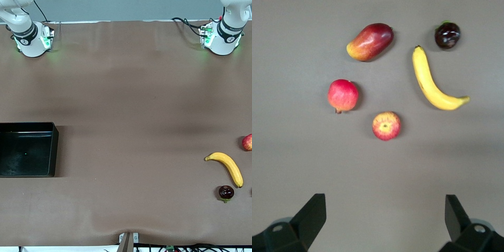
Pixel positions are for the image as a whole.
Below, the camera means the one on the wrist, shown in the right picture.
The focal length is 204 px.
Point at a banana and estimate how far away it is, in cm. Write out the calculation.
Position in the image: (431, 84)
Endpoints: (412, 60), (457, 108)
Span in the image = sqrt((457 - 412)^2 + (108 - 60)^2) = 66 px
True span ≈ 16.6 cm
Distance from the camera = focal length * true span / span in the image = 204 * 16.6 / 66 = 51.3 cm
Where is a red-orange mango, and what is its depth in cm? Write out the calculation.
Position in the image: (369, 42)
Endpoints: (354, 58), (388, 25)
Span in the image = sqrt((388 - 354)^2 + (58 - 25)^2) = 47 px
True span ≈ 11.3 cm
Distance from the camera = focal length * true span / span in the image = 204 * 11.3 / 47 = 49.0 cm
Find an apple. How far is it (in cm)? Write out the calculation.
Position in the image: (386, 126)
Endpoints: (372, 126), (400, 126)
Span in the image = 400 - 372 = 28 px
True span ≈ 7.1 cm
Distance from the camera = focal length * true span / span in the image = 204 * 7.1 / 28 = 51.7 cm
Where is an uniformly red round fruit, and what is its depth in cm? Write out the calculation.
Position in the image: (342, 95)
Endpoints: (337, 79), (348, 110)
Span in the image = sqrt((348 - 337)^2 + (110 - 79)^2) = 33 px
True span ≈ 8.0 cm
Distance from the camera = focal length * true span / span in the image = 204 * 8.0 / 33 = 49.5 cm
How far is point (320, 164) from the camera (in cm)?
59.9
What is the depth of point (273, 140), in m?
0.595
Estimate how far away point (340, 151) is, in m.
0.588
